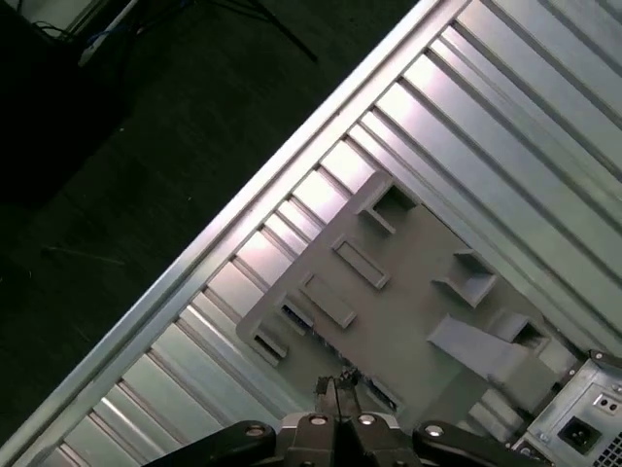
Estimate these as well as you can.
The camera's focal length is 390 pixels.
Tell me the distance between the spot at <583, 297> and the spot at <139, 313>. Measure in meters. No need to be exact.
about 0.43 meters
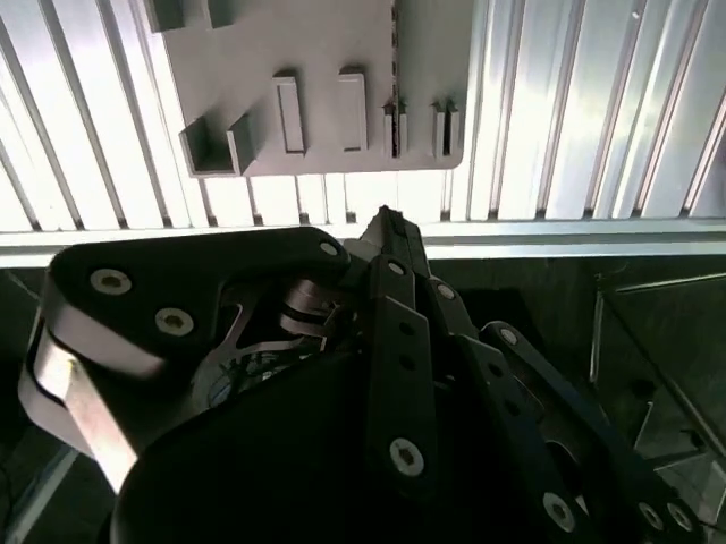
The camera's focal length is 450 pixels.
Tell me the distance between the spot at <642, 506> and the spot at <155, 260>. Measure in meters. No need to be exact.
about 0.10 meters
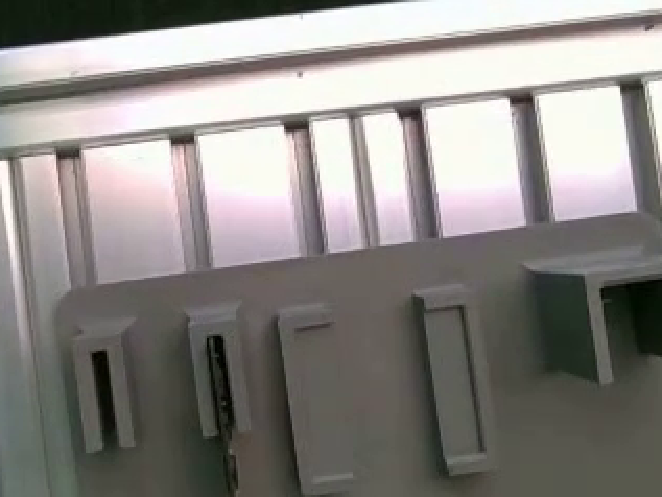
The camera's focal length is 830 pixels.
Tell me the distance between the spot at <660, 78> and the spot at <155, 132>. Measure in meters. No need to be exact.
about 0.18 meters
